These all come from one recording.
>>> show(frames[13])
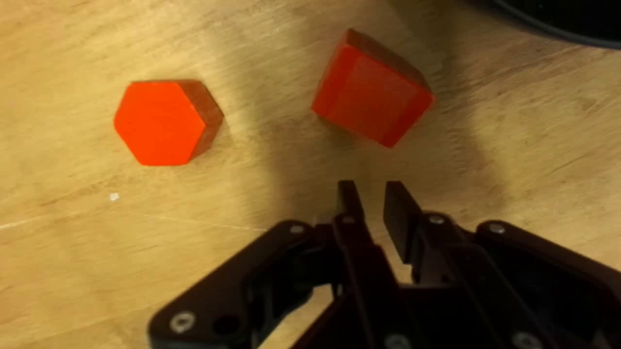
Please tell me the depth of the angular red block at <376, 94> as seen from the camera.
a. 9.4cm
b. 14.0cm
b. 14.0cm
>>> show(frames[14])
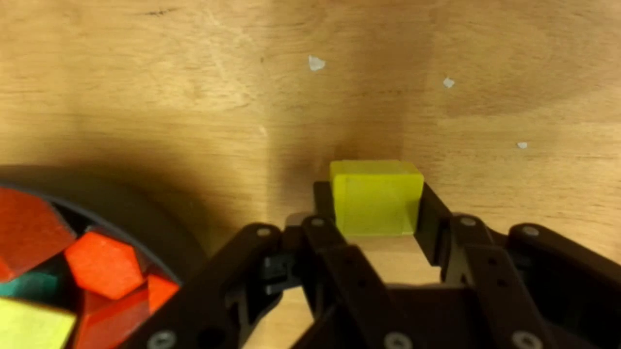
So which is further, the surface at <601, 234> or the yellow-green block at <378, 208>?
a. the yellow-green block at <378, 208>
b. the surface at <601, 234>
b. the surface at <601, 234>
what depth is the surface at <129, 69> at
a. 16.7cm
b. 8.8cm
a. 16.7cm
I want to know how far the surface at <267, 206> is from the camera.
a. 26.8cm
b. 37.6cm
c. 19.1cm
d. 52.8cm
c. 19.1cm
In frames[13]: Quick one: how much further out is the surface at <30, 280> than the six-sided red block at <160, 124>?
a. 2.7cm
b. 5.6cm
b. 5.6cm
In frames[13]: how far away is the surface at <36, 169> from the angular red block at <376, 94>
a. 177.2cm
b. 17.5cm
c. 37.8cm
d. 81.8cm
b. 17.5cm
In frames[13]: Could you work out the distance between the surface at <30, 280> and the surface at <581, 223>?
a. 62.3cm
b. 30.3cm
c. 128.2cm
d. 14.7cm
b. 30.3cm
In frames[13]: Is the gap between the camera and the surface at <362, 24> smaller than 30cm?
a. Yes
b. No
a. Yes
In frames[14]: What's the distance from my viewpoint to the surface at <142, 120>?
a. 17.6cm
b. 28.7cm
a. 17.6cm
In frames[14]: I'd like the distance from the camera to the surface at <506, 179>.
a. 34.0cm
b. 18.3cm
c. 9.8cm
b. 18.3cm
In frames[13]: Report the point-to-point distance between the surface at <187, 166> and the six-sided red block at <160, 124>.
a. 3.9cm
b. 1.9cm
a. 3.9cm
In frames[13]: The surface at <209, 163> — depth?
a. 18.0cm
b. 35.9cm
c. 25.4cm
a. 18.0cm
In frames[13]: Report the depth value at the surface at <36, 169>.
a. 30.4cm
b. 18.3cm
b. 18.3cm
